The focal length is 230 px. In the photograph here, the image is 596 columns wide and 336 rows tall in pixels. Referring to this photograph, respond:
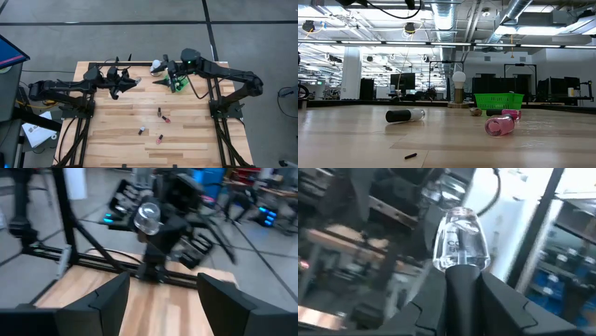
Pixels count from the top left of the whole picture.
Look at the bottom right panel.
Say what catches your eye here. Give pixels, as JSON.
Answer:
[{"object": "clear nail polish bottle", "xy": [459, 242]}]

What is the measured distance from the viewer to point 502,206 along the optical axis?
5055mm

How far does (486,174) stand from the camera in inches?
195.53

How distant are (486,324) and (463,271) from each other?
0.079 ft

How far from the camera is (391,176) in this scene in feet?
0.802

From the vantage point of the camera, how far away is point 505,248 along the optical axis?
4.886 metres

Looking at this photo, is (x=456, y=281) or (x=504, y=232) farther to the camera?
(x=504, y=232)

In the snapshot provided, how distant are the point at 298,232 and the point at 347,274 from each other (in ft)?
5.923

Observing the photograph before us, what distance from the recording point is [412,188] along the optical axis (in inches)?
10.03

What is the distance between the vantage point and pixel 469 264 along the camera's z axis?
104 mm

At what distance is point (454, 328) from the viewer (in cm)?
9.3

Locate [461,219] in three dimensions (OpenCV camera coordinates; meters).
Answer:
(0.007, -0.016, 0.115)

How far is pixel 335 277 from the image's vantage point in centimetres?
273.8

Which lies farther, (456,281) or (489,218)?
(489,218)

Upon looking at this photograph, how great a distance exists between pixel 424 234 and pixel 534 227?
0.554 m

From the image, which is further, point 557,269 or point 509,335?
point 557,269

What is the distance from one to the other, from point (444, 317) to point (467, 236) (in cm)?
4.1

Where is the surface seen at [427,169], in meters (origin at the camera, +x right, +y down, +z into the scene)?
(-0.022, -0.091, 0.247)
